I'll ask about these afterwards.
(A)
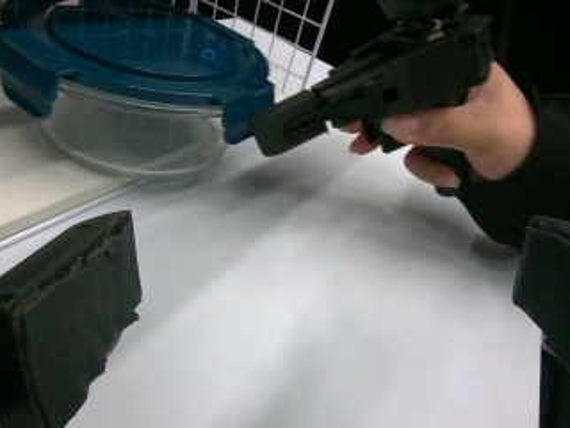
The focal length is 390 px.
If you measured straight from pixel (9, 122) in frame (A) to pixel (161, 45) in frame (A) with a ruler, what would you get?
~106 mm.
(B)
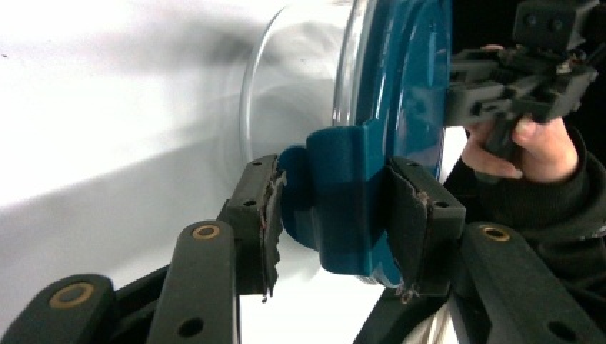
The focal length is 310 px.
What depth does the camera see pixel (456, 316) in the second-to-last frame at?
~250 mm.
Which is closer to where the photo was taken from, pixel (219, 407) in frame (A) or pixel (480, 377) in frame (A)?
Pixel (219, 407) in frame (A).
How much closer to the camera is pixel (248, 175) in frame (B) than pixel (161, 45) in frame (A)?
166 mm.
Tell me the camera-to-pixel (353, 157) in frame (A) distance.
~375 mm.
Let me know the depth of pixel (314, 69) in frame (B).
~245 mm.
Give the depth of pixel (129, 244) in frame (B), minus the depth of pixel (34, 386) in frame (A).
62 mm.
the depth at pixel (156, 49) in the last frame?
~149 mm.
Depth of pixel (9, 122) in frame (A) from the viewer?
~243 mm.
